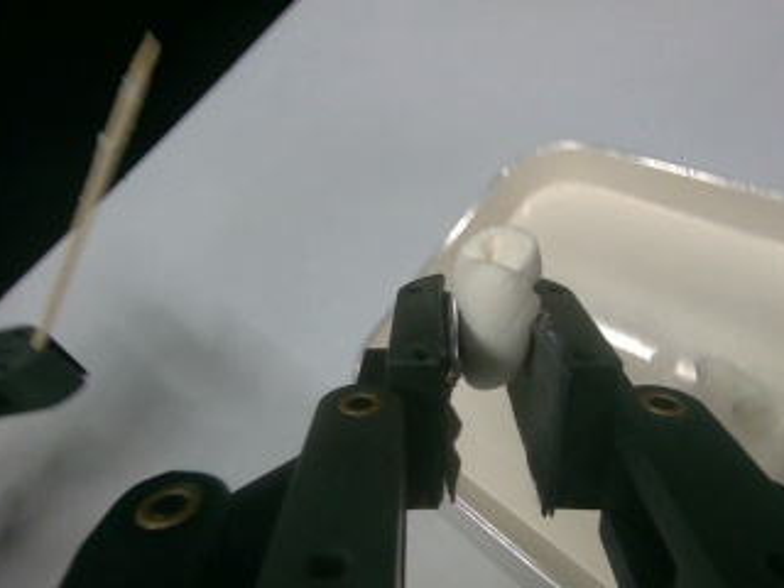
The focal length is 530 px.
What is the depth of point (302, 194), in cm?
32.2
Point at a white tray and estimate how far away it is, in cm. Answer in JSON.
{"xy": [736, 282], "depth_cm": 19.3}
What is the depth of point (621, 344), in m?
0.198
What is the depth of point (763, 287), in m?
0.188
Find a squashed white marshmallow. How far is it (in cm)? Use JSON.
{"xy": [498, 256], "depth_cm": 9.5}
